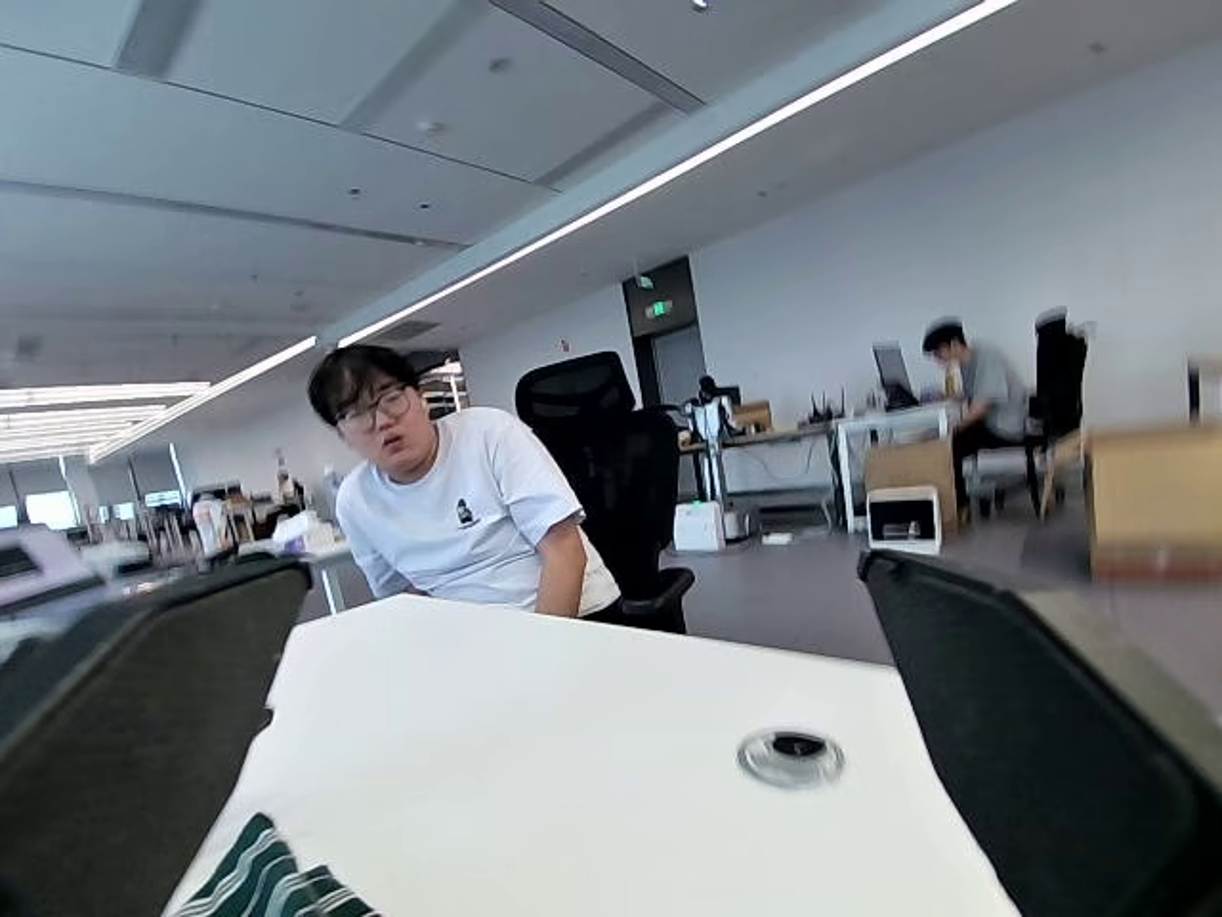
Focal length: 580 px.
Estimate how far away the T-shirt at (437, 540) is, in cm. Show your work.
True span ≈ 44.0 cm
Opposite edges: (369, 580), (559, 471)
Span in the image = √((559 - 369)² + (580 - 471)²) = 219 px
Distance from the camera = focal length × true span / span in the image = 580 × 44.0 / 219 = 116.5 cm
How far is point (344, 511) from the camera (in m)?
1.128
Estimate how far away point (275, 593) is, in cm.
8.5
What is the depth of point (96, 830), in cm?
6.3
